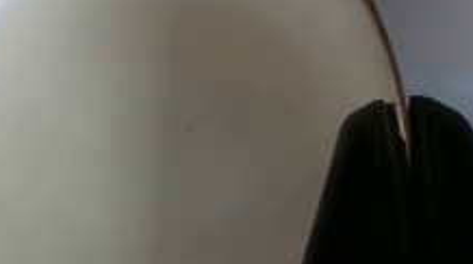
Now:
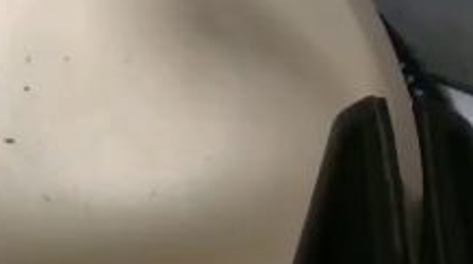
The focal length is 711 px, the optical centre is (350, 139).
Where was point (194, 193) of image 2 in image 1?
out of view
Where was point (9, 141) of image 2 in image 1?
out of view
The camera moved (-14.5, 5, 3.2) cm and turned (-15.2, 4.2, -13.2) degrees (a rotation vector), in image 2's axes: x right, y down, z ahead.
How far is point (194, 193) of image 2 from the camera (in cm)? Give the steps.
Match in image 1: out of view, so can't triangulate
Depth by eye ≈ 17.7 cm
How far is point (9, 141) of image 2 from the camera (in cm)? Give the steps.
Match in image 1: out of view, so can't triangulate
Depth by eye ≈ 18.0 cm
